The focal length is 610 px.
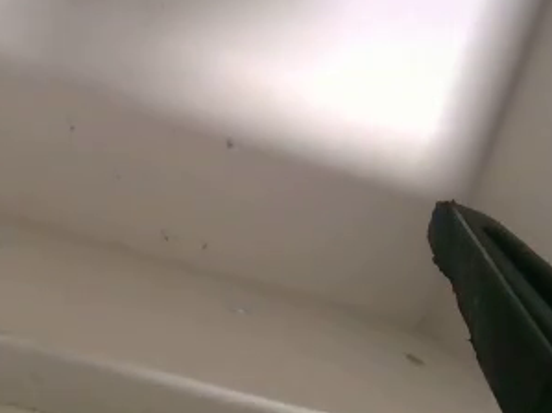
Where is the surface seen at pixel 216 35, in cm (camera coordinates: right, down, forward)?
(-2.4, -6.8, 24.4)

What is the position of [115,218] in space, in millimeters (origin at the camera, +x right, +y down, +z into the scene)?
(-70, 5, 255)

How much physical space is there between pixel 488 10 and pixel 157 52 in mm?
134

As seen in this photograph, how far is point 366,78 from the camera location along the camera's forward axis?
0.853ft

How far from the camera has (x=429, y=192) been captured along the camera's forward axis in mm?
274

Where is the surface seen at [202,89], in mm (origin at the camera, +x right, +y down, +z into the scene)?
(-31, -48, 247)

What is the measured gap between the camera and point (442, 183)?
275mm

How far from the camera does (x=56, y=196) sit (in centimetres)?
24.8

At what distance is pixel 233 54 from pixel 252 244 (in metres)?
0.081

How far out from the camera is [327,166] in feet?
0.867

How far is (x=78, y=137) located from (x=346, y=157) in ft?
0.371

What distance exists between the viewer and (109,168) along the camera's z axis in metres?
0.250

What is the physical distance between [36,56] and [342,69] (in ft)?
0.409

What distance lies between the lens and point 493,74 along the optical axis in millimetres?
271

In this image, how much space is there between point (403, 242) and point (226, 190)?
8.1 centimetres

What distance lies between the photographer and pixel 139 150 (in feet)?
0.820

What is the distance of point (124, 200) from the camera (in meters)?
0.254

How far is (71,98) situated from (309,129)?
0.100 m
